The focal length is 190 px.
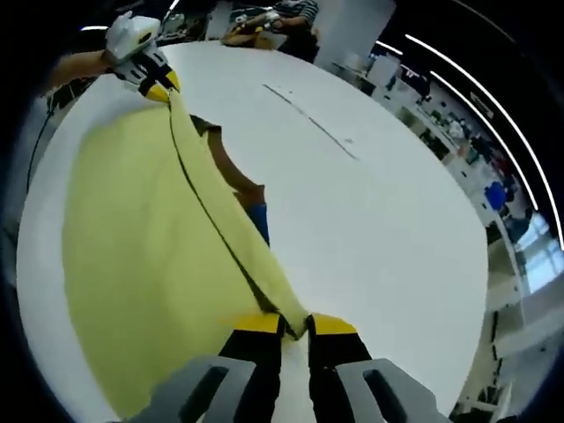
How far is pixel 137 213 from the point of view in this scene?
11.1 centimetres

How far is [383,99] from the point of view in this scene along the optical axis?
153.2 centimetres

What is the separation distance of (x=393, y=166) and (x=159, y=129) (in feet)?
1.207

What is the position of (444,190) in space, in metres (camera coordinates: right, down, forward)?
(0.393, -0.088, 0.355)

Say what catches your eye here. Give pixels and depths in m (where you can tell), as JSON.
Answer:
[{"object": "person", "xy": [295, 11]}, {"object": "table", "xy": [378, 229], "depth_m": 0.185}, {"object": "garment", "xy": [132, 229], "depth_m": 0.105}]

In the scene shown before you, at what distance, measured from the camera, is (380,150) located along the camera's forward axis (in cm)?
30.9

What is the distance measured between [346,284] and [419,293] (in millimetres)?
97

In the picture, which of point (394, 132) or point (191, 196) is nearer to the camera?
point (191, 196)

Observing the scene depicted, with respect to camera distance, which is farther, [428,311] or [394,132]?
[394,132]

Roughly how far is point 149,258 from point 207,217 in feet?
0.183

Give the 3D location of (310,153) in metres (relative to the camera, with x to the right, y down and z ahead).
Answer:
(0.024, -0.089, 0.222)

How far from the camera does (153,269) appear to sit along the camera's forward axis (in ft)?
0.326

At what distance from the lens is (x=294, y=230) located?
154 mm

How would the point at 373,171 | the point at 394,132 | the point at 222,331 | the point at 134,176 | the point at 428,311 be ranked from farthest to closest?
1. the point at 394,132
2. the point at 373,171
3. the point at 428,311
4. the point at 134,176
5. the point at 222,331

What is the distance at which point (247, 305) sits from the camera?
4.39 inches

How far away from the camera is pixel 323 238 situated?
15.8cm

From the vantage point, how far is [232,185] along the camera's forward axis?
15.6cm

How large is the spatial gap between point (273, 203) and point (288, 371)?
13.4cm
